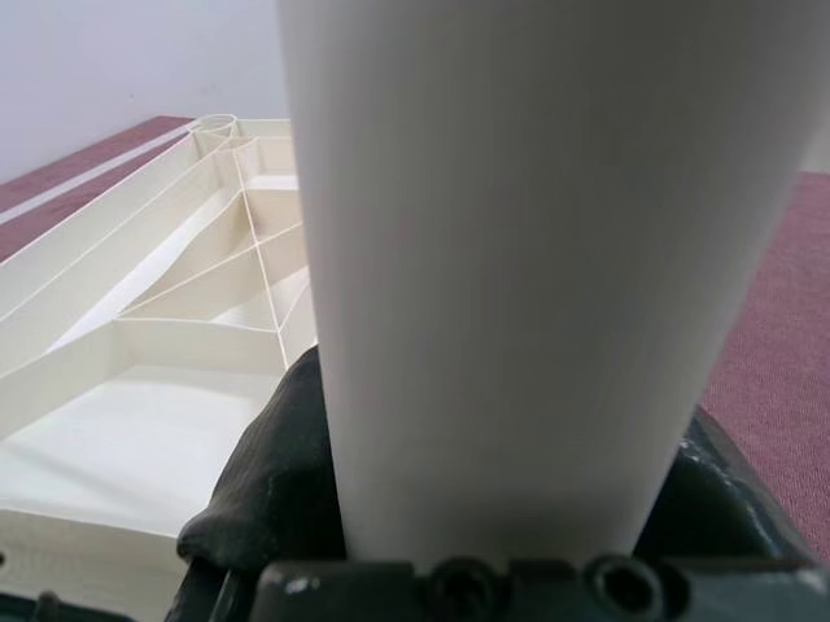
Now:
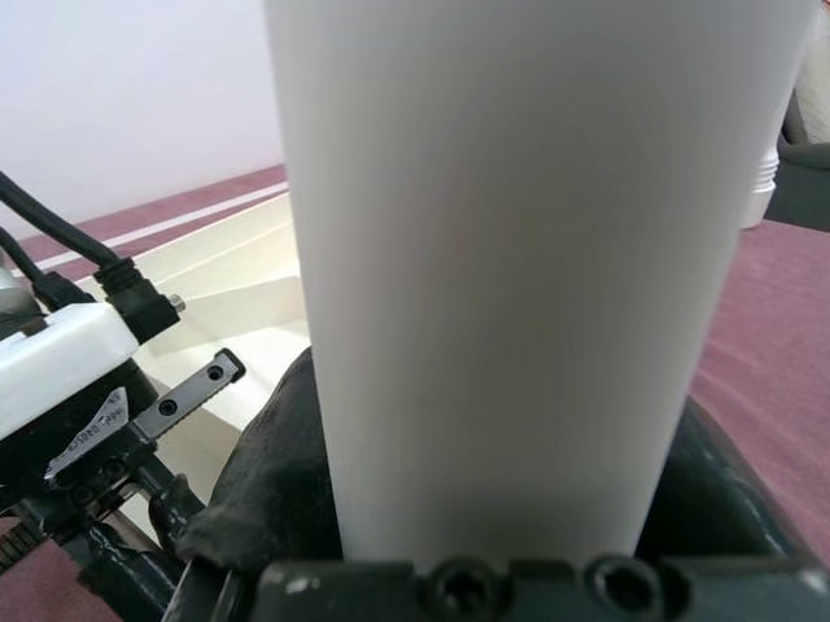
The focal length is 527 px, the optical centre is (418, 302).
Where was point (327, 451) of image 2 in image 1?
moved
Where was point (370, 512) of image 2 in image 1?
moved
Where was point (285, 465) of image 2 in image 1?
on the gripper
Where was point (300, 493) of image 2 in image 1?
on the gripper
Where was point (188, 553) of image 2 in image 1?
on the gripper
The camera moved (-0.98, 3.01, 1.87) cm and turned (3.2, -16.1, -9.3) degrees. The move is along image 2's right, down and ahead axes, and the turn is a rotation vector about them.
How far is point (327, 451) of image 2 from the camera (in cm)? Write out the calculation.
Same point in image 1: it moved, so can't triangulate
Estimated depth ≈ 6.4 cm
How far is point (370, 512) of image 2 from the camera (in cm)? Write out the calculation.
Same point in image 1: it moved, so can't triangulate
Estimated depth ≈ 6.3 cm
